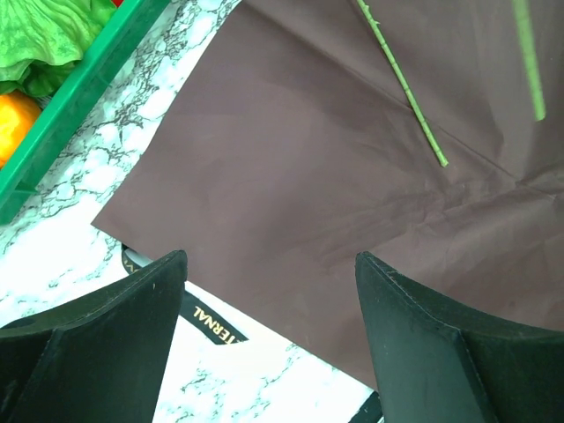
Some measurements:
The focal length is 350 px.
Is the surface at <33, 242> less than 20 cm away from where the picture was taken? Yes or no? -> no
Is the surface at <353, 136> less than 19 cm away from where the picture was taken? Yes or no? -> no
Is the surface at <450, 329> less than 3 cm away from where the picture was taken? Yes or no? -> no
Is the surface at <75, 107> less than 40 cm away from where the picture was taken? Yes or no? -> yes
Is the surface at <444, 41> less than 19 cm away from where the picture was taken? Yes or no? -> no
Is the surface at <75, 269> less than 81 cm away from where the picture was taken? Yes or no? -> yes
